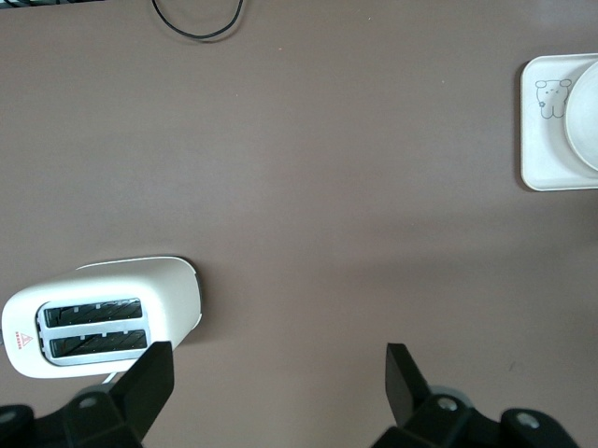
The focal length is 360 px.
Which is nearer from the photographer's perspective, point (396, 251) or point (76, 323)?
point (76, 323)

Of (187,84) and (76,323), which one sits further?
(187,84)

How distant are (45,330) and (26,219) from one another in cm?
23.9

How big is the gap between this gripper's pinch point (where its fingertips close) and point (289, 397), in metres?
0.54

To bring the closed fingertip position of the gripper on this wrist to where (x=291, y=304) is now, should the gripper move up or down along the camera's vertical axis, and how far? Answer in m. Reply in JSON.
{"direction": "down", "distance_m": 0.072}

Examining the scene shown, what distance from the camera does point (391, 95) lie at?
0.61m

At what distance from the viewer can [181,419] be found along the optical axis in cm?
64.8

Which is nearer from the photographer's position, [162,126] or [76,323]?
[76,323]

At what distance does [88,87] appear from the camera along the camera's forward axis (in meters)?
0.60

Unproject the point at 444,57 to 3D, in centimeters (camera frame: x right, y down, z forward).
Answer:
(23.8, -28.6, 60.1)

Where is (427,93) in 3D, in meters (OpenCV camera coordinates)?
(0.211, -0.226, 0.605)

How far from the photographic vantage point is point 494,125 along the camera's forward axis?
24.00 inches

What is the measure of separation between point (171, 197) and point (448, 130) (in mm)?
484

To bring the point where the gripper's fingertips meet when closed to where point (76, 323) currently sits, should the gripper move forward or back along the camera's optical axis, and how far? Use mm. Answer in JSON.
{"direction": "forward", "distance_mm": 346}

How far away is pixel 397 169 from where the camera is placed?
2.018 ft

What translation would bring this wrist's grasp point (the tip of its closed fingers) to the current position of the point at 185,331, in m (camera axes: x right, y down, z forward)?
(-0.169, 0.097, 0.391)

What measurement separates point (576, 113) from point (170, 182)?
2.287ft

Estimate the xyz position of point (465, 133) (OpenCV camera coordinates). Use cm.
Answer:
(27.8, -16.1, 61.0)

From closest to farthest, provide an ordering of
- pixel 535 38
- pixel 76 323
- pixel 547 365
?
pixel 76 323
pixel 535 38
pixel 547 365

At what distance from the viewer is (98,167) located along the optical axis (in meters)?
0.61

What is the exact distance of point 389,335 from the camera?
637mm

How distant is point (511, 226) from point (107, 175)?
69.9cm

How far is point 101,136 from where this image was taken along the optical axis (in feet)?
2.00

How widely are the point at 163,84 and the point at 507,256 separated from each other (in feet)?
2.16

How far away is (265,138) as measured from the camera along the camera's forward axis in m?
0.61

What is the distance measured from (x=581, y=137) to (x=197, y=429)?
84.2 centimetres

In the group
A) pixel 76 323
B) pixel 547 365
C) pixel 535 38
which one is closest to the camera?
pixel 76 323
